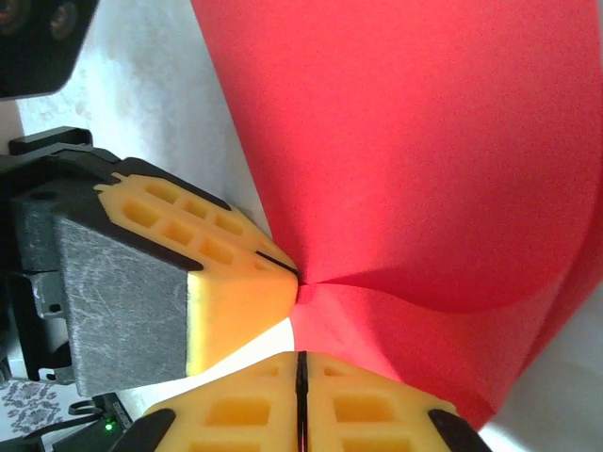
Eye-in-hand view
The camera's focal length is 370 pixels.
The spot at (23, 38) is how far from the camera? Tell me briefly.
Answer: 0.088 m or so.
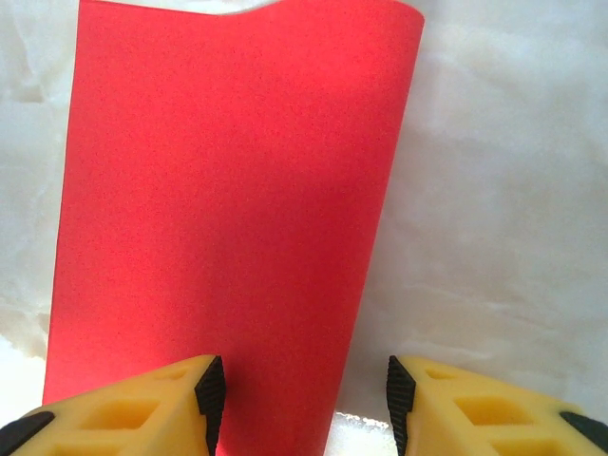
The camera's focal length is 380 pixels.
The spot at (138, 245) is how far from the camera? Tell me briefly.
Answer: 0.105 m or so.
